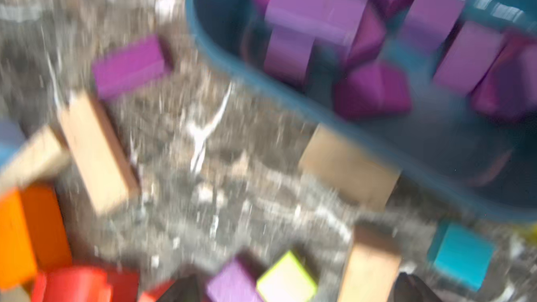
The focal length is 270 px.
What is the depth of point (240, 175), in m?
0.21
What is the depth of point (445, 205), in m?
0.19
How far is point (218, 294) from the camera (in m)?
0.18
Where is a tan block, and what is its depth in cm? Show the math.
Location: (100, 159)
Endpoints: (73, 98), (119, 204)
Apparent size = √((119 - 73)² + (204 - 98)²) = 116 px
Physical size ≈ 9.1 cm
Distance from the camera = focal length · physical size / apparent size = 270 · 9.1 / 116 = 21.2 cm
